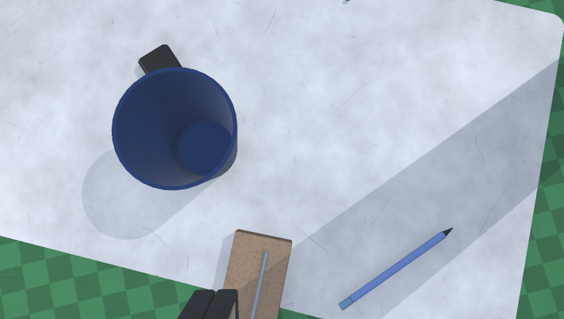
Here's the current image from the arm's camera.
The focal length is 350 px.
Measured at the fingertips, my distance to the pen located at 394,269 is 24 cm.
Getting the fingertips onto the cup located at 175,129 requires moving 8 cm to the left, 7 cm up and 20 cm forward.
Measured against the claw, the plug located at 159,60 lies left.
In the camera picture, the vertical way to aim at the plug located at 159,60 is up.
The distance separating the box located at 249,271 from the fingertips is 18 cm.
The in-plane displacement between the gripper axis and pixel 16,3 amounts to 25 cm to the left and 20 cm up.
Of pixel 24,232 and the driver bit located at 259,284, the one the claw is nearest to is the driver bit located at 259,284.
